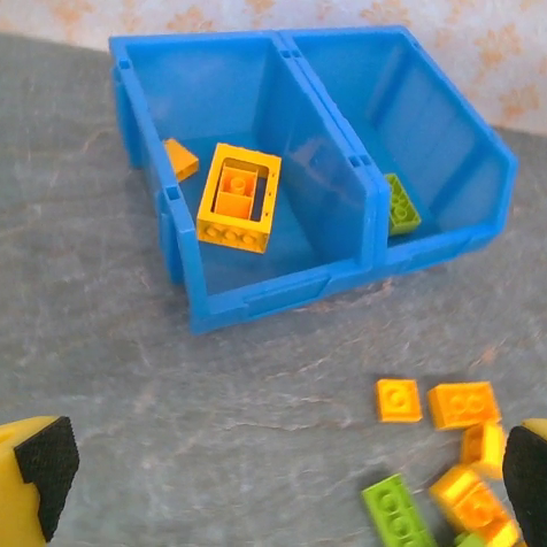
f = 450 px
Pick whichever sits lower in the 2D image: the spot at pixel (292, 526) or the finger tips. the spot at pixel (292, 526)
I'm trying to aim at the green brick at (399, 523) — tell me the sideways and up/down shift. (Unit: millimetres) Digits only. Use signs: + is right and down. +78, +227
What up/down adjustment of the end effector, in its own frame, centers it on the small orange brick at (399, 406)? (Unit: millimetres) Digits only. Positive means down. +183
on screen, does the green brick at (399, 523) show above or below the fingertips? below
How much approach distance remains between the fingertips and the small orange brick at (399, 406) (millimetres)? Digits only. 212
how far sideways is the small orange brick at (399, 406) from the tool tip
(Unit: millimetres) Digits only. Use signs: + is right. +87
